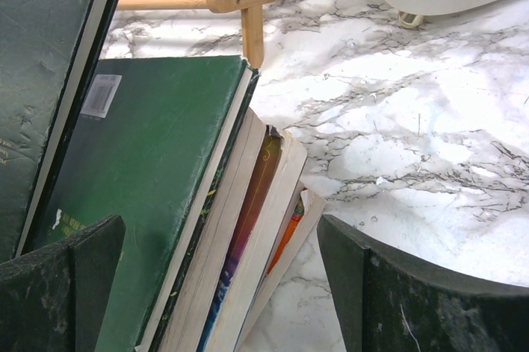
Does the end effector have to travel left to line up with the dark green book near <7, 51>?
Yes.
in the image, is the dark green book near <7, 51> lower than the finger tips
No.
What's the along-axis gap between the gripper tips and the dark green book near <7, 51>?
3.3 inches.
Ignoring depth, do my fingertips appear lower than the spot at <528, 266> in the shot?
No.
